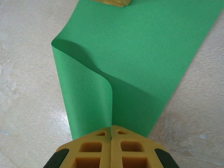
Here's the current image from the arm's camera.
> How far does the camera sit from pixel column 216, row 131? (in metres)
Close to 0.081 metres.
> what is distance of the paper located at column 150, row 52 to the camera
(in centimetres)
Close to 9.1 centimetres.
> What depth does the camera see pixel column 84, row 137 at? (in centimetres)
Somewhere near 7.5 centimetres.
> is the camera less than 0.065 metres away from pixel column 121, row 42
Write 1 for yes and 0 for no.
0
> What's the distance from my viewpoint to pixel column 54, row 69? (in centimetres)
It's about 11.8 centimetres away.
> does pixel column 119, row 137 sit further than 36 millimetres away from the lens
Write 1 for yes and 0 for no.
1
